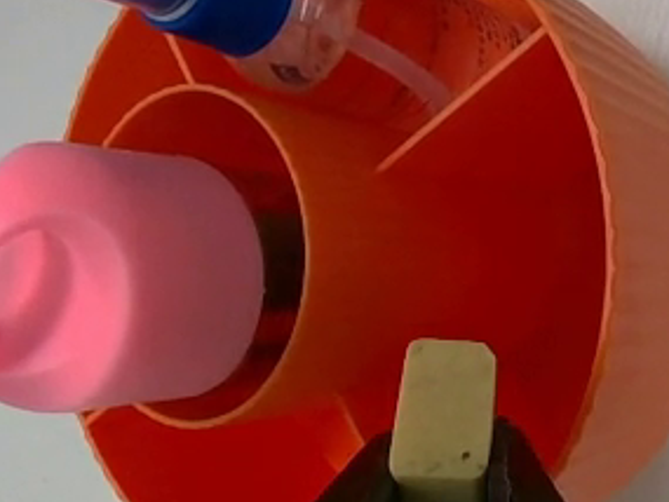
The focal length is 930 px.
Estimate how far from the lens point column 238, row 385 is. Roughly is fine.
17 centimetres

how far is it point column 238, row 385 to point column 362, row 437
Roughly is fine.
3 centimetres

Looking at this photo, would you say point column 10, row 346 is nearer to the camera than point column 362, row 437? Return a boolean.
true

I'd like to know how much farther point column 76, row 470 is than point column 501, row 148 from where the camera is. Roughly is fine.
20 centimetres

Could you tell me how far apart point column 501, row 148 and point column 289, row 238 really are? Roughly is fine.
5 centimetres

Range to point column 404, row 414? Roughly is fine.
13 centimetres

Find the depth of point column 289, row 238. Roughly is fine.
17 centimetres

